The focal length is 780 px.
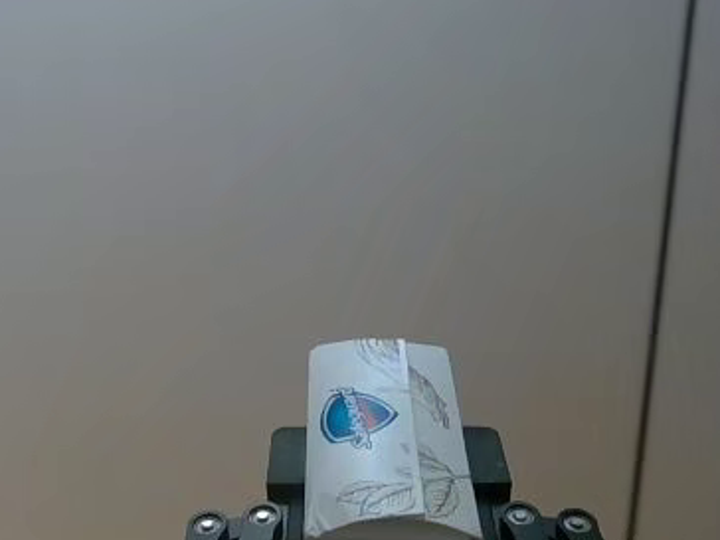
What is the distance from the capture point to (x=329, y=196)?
1.445ft

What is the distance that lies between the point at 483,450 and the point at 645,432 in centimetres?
29.8

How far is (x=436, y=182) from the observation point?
17.13 inches

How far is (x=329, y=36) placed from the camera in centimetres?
44.0

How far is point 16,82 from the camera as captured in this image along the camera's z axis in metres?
0.458

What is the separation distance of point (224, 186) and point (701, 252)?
265mm

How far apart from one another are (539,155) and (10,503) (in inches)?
14.66

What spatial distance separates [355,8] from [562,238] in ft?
0.563

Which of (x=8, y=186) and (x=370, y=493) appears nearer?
(x=370, y=493)

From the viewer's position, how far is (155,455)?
45.0cm

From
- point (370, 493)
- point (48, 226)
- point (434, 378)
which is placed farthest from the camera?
point (48, 226)

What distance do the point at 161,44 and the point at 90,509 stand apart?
0.909ft

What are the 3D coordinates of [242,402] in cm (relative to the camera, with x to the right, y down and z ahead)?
(-6.8, 7.7, 44.5)

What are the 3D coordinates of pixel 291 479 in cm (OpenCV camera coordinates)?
(-1.4, 4.2, 15.5)

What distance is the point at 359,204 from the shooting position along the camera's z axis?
0.439 m

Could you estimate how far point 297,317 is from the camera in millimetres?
442

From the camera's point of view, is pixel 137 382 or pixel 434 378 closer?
pixel 434 378

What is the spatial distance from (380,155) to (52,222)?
19.7cm

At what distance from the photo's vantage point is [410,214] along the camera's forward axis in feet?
1.432

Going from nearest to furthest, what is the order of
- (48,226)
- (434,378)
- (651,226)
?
1. (434,378)
2. (651,226)
3. (48,226)

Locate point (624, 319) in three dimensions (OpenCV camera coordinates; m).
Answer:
(0.144, 0.027, 0.427)

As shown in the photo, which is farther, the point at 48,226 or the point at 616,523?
the point at 48,226

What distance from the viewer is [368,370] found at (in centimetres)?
16.7
